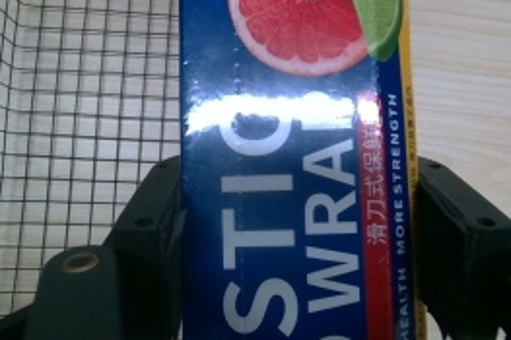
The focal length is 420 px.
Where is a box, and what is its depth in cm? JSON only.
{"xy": [304, 315], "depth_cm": 7.4}
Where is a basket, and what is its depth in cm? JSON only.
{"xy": [47, 117], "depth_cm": 25.0}
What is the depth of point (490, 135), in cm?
27.5
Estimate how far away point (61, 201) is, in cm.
24.7
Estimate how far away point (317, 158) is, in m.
0.077
